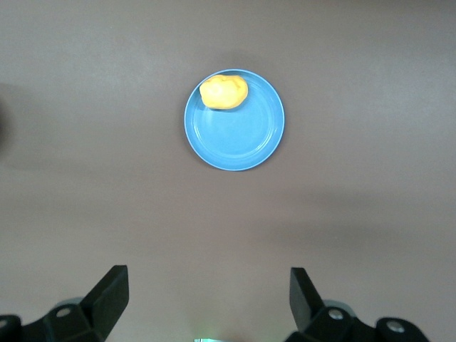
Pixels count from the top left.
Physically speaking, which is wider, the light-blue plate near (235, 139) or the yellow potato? the light-blue plate
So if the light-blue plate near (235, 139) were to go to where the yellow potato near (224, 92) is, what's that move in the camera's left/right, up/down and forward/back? 0.022 m left, 0.079 m up, 0.062 m back
